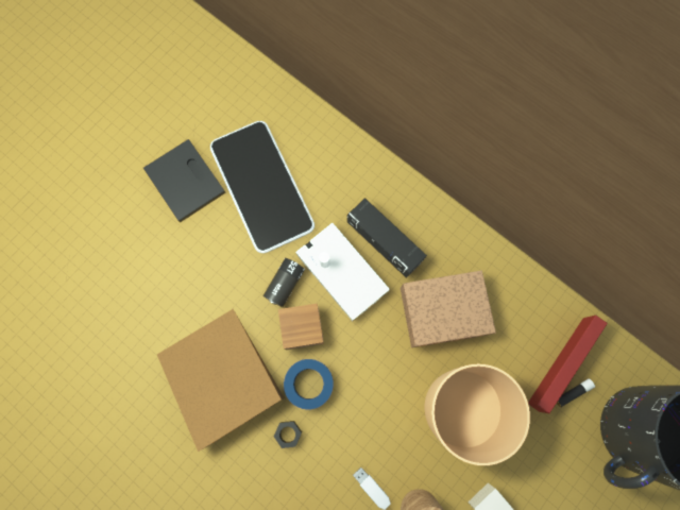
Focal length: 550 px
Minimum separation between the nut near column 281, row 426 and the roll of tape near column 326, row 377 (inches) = 0.6
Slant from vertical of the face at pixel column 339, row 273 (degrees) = 90
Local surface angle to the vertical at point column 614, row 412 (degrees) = 2
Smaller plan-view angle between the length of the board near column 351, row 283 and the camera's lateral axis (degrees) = 50
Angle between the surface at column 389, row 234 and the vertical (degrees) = 90
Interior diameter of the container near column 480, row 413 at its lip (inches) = 3.5
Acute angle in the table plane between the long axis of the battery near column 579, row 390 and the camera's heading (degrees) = 61
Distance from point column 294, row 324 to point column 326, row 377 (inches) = 2.6
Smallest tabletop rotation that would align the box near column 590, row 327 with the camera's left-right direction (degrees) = 53
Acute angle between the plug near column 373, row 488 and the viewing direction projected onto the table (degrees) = 42
